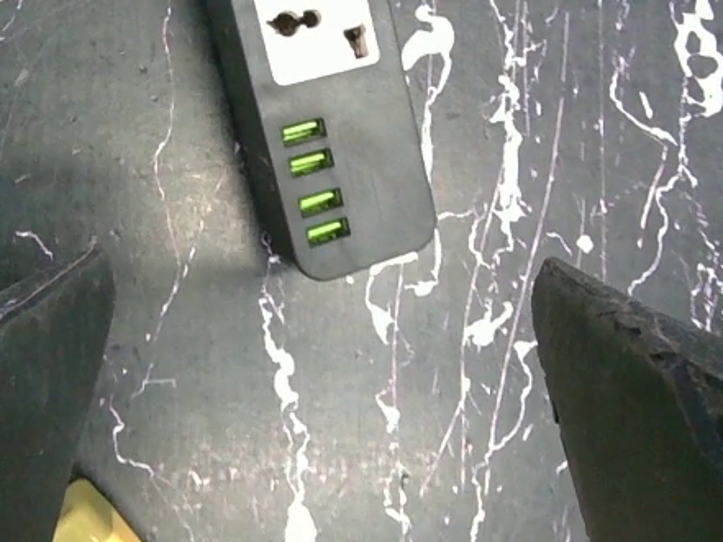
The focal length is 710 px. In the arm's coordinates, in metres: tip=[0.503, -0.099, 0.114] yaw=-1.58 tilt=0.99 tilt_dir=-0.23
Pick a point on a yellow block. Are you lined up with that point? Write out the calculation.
Yellow block: pixel (97, 526)
Where the gripper would land if lowered vertically: (232, 259)
Offset right in the image ≈ -0.042 m
Offset up in the image ≈ -0.075 m
Image right, in the arm's axes = (cos(yaw), sin(yaw)) = (cos(-1.58), sin(-1.58)) = (-0.009, -1.000)
Image up, in the arm's axes = (-sin(yaw), cos(yaw)) = (1.000, -0.009)
Move = offset right × image right + offset up × image up = -0.042 × (-0.009, -1.000) + (-0.075) × (1.000, -0.009) = (-0.075, 0.043) m
New position = tip + move = (0.503, -0.099) + (-0.075, 0.043) = (0.428, -0.056) m
Distance to move = √((-0.075)² + 0.043²) = 0.086 m
Lined up (within 0.02 m)? 0.086 ≥ 0.02, so no
